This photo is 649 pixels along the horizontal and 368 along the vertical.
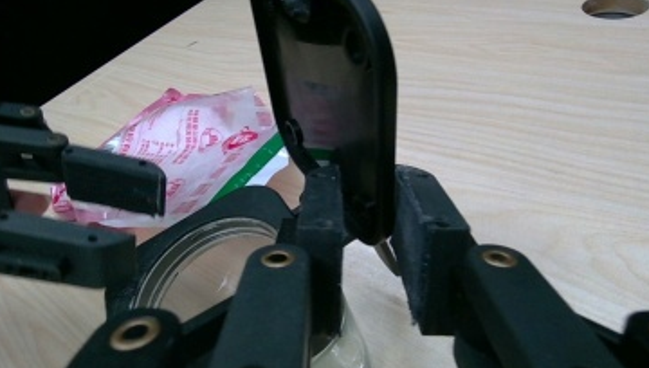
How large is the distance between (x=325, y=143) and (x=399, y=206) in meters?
0.029

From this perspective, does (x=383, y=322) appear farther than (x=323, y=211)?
Yes

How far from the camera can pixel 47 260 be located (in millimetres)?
122

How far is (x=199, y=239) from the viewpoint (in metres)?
0.159

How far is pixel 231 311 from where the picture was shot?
0.058 meters

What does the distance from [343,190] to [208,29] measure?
498mm

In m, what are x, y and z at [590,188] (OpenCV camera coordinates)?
(0.150, 0.003, 0.216)

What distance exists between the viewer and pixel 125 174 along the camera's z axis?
159 millimetres

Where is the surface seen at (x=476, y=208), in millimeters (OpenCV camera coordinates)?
(89, 14, 226)

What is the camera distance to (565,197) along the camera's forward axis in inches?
8.49

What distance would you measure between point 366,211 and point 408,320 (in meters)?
0.122

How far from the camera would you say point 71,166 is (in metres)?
0.160

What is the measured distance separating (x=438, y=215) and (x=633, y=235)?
0.175 metres

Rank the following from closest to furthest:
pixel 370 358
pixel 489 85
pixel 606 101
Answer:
pixel 370 358 < pixel 606 101 < pixel 489 85

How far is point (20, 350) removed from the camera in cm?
24.0

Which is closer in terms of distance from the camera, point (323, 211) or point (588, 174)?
point (323, 211)

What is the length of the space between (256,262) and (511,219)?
0.186m

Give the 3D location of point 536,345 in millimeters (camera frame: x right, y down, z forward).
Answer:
(28, 21, 51)

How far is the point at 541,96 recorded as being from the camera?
0.907ft

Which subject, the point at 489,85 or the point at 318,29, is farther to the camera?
the point at 489,85

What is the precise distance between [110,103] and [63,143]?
31.5 centimetres

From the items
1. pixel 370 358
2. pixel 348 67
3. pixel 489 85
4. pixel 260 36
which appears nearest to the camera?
pixel 348 67

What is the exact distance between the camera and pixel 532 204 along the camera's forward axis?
0.218 m
